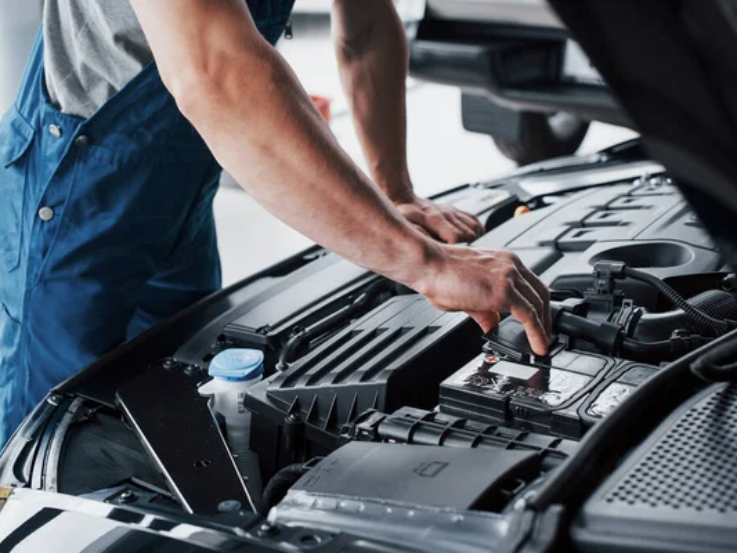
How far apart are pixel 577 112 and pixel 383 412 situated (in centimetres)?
180

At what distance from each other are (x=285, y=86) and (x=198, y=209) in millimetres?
578

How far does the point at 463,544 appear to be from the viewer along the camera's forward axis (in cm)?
87

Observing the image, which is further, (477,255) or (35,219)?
(35,219)

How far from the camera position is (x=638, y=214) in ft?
5.62

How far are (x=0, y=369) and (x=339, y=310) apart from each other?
0.59 metres

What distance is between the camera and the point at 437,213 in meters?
1.73

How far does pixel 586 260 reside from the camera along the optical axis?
4.90 feet

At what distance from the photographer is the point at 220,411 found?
133 centimetres

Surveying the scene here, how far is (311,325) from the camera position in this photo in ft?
4.86

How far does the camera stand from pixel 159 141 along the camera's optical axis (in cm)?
149

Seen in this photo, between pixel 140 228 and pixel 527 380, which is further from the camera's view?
pixel 140 228

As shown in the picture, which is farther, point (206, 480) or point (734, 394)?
point (206, 480)

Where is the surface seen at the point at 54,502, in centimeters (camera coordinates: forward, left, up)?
(109, 33, -24)

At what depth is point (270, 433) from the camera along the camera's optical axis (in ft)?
4.15

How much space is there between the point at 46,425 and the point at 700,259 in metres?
0.93

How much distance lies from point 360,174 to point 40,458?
54cm

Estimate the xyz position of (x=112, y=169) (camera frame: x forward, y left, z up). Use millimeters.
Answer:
(1492, 373, 156)

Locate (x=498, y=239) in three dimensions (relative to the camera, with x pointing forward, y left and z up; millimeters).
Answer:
(1699, -216, 61)

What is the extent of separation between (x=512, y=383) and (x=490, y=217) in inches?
30.0

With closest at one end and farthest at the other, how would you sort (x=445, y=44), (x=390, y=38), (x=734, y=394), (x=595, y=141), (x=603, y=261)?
(x=734, y=394)
(x=603, y=261)
(x=390, y=38)
(x=445, y=44)
(x=595, y=141)

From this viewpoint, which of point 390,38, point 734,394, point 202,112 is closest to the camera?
point 734,394

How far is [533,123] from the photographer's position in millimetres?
3609
